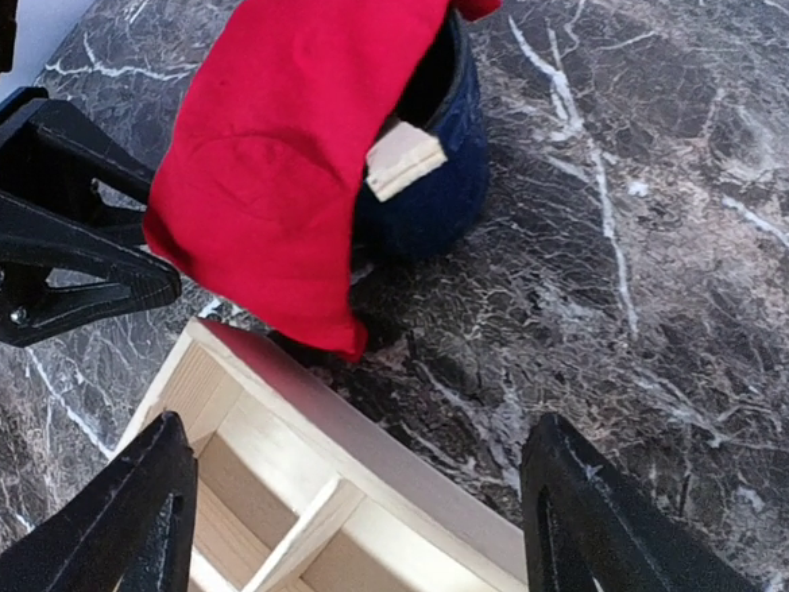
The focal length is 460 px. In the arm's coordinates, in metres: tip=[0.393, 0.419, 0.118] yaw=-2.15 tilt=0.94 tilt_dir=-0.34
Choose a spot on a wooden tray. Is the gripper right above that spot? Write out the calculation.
Wooden tray: pixel (321, 511)
Where the gripper would land: (445, 431)
Error right in the image ≈ -0.032 m
Error up in the image ≈ -0.026 m
Image right, in the arm's axes = (cos(yaw), sin(yaw)) = (cos(-2.15), sin(-2.15)) = (-0.547, -0.837)
Image up, in the arm's axes = (-sin(yaw), cos(yaw)) = (0.837, -0.547)
Move = error right * image right + error up * image up = -0.032 * (-0.547, -0.837) + (-0.026) * (0.837, -0.547) = (-0.004, 0.041) m
New position = tip + move = (0.393, 0.419) + (-0.004, 0.041) = (0.389, 0.460) m
Length of the move = sqrt((-0.004)^2 + 0.041^2) = 0.041 m
Lined up (within 0.02 m)? 0.041 >= 0.02, so no
